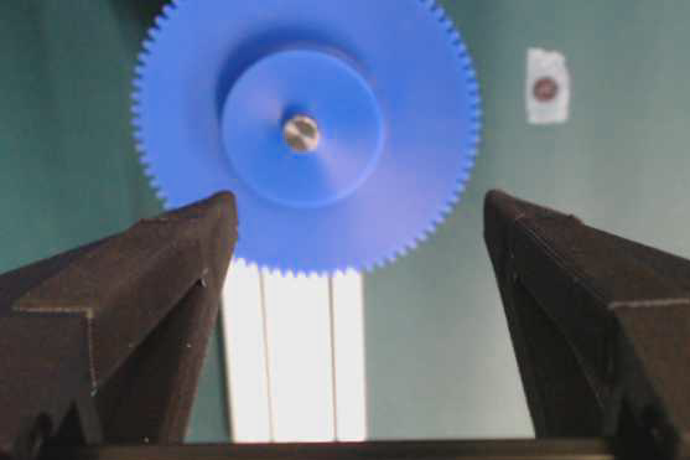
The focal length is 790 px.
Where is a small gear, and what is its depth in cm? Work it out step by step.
Position in the image: (306, 86)
Endpoints: (166, 8), (453, 206)
Span in the image = √((453 - 166)² + (206 - 8)²) = 349 px
Real span ≈ 12.6 cm
Depth = focal length × real span / span in the image = 790 × 12.6 / 349 = 28.5 cm
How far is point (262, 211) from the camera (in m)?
0.298
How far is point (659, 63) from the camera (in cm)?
35.1
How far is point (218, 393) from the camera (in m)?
0.395
